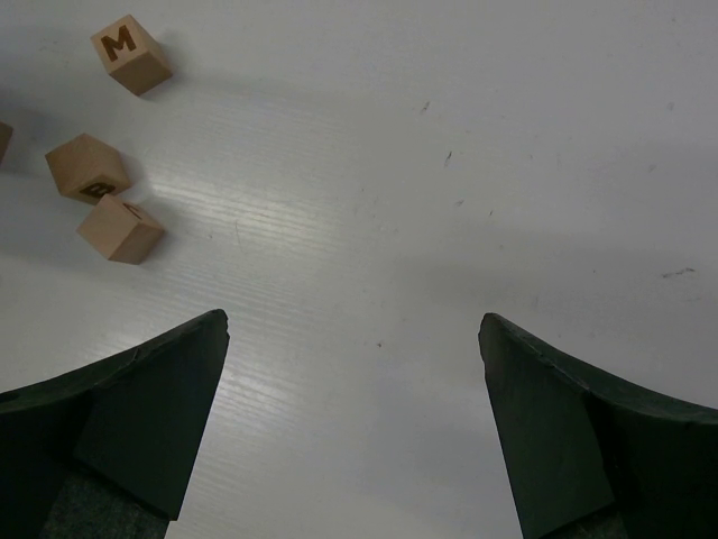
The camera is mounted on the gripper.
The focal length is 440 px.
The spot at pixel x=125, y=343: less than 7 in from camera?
Nope.
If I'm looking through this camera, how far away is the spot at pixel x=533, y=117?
The spot at pixel x=533, y=117 sits about 10.5 in away.
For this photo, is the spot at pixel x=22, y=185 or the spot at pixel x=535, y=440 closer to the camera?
The spot at pixel x=535, y=440, by the look of it.
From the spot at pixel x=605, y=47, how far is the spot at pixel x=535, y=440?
Roughly 10.4 in in a straight line.
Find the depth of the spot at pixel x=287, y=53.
The depth is 11.3 in.
